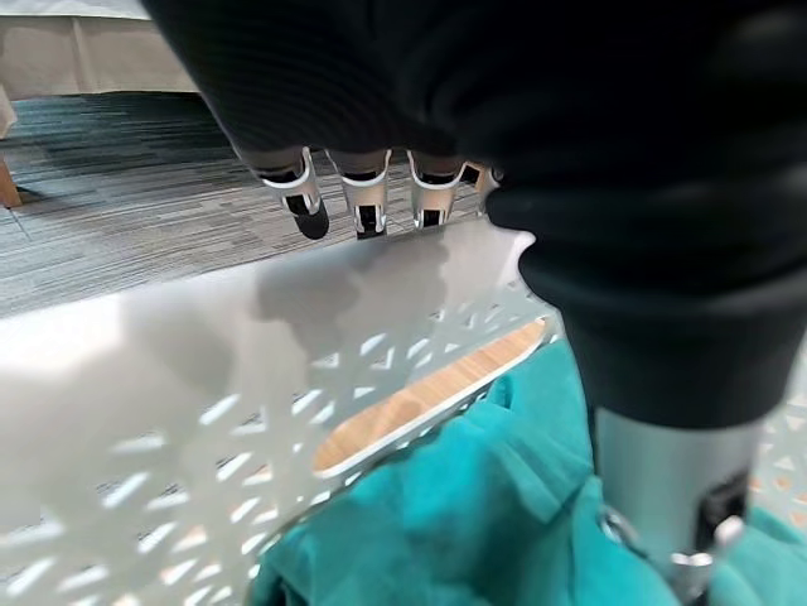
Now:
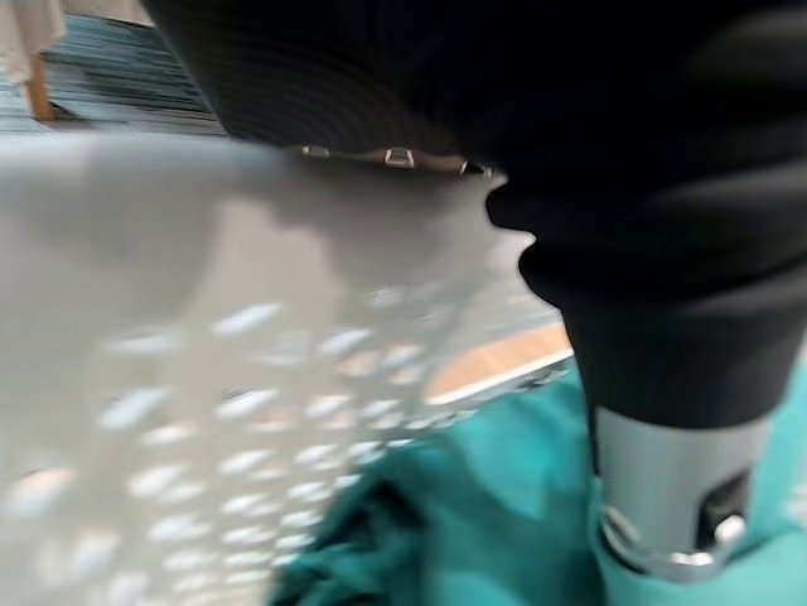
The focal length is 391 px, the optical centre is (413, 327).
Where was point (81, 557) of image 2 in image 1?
out of view
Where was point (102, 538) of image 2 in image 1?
out of view
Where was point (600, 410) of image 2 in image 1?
on the gripper
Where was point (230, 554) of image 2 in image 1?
out of view
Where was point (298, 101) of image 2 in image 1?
on the gripper
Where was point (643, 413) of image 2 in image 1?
on the gripper
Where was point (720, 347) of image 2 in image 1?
on the gripper
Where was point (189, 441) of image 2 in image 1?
out of view
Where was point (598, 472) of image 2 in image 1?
on the gripper
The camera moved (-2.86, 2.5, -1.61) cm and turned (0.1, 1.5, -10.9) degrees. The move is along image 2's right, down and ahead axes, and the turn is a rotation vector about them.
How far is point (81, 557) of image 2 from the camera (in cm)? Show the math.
Same point in image 1: out of view, so can't triangulate
Estimated depth ~ 8.9 cm
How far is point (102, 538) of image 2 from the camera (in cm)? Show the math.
Same point in image 1: out of view, so can't triangulate
Estimated depth ~ 8.9 cm
